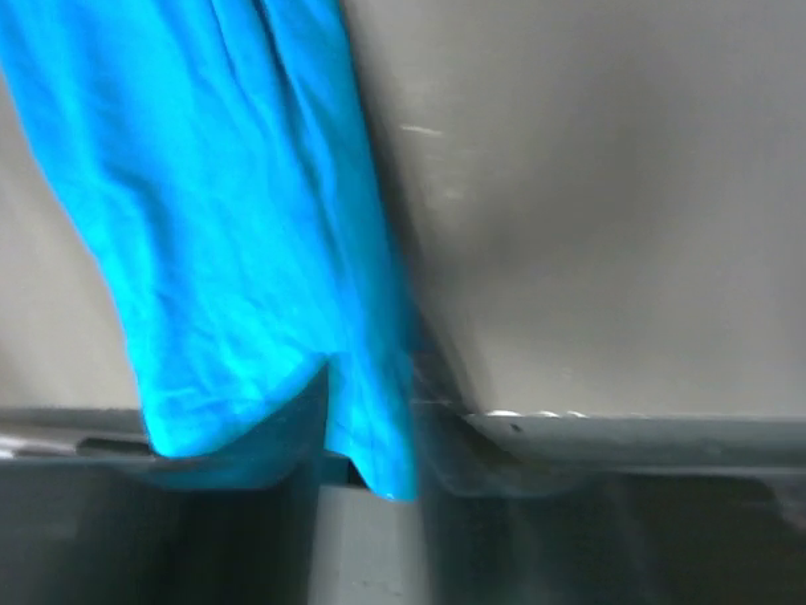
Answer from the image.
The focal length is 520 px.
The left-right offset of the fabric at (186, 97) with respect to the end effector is 5.5 cm left.
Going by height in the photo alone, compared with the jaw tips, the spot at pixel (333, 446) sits lower.
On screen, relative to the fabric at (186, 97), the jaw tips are lower.
